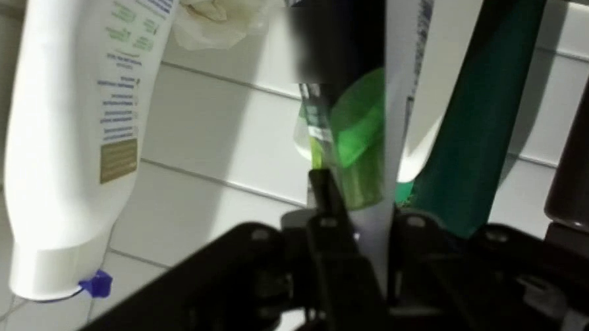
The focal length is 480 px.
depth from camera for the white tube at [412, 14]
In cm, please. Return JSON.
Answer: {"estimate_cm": 13.6}
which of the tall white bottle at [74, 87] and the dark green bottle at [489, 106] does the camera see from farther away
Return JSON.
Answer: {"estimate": "dark green bottle"}
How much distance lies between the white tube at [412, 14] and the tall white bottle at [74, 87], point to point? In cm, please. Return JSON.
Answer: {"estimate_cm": 11.4}
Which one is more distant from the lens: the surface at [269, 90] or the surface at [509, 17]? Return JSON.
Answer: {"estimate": "surface at [269, 90]"}
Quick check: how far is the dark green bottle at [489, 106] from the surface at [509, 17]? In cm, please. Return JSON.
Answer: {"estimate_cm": 4.6}
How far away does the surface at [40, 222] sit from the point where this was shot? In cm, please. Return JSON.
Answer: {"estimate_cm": 17.8}
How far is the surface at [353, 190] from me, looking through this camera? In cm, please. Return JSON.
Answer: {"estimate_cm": 14.2}
